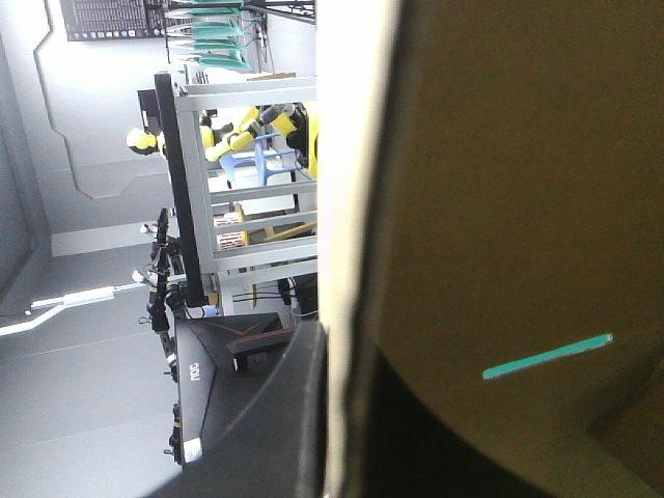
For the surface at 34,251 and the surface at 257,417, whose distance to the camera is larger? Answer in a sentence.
Given the surface at 34,251 and the surface at 257,417, the farther one from the lens is the surface at 34,251.
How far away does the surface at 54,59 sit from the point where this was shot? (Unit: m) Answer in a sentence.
In camera coordinates, the surface at 54,59 has a depth of 4.6 m.
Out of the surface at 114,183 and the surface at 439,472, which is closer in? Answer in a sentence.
The nearer to the camera, of the surface at 114,183 and the surface at 439,472, is the surface at 439,472.
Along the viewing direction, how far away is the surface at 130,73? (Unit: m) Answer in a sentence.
The distance from the camera to the surface at 130,73 is 4.8 m.
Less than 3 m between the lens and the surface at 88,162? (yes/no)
No.
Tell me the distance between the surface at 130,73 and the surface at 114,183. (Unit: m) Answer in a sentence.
In the real scene, the surface at 130,73 and the surface at 114,183 are separated by 1.0 m, point to point.
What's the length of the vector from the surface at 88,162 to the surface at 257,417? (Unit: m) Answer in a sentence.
The vector from the surface at 88,162 to the surface at 257,417 has a length of 5.3 m.
